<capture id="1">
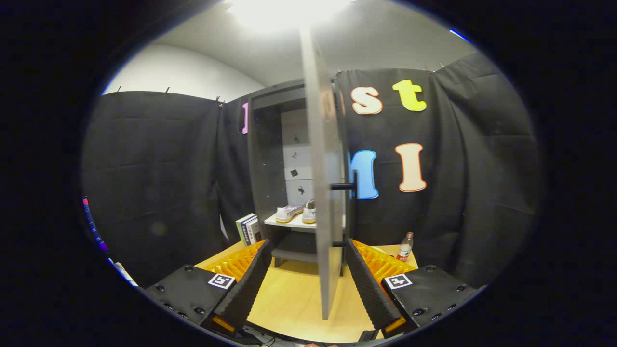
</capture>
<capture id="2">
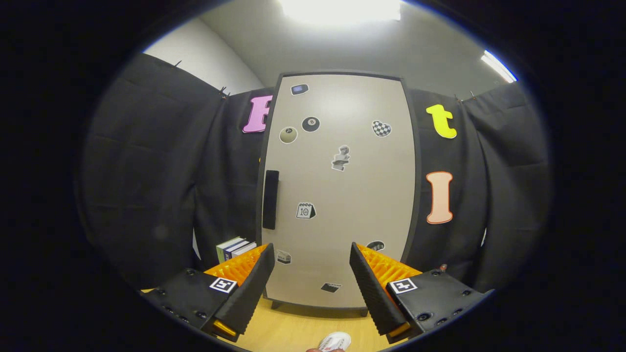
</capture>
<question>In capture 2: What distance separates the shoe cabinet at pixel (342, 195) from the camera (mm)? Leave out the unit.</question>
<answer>342</answer>
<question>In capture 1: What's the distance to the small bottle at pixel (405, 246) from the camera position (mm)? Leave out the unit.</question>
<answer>596</answer>
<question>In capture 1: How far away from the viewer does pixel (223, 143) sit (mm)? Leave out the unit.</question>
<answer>1125</answer>
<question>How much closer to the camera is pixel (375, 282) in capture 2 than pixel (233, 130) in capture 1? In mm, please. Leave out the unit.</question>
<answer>1037</answer>
